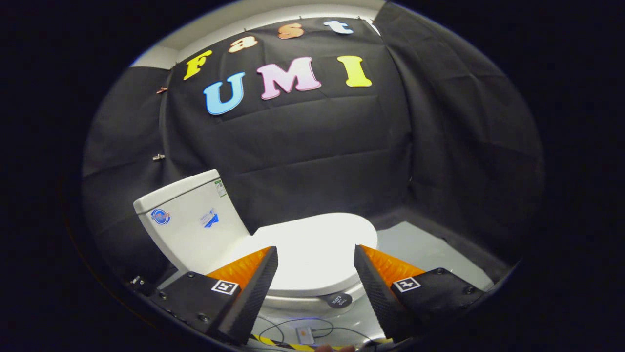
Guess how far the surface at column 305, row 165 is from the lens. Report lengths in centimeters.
roughly 96.5 centimeters
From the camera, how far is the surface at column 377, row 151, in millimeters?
roughly 957 millimeters
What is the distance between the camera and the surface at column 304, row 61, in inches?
roughly 28.7 inches
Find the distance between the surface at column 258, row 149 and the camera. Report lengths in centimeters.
roughly 90.7 centimeters
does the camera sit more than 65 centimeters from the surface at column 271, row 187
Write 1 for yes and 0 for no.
1
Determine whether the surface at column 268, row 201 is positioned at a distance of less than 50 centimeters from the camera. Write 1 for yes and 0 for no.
0
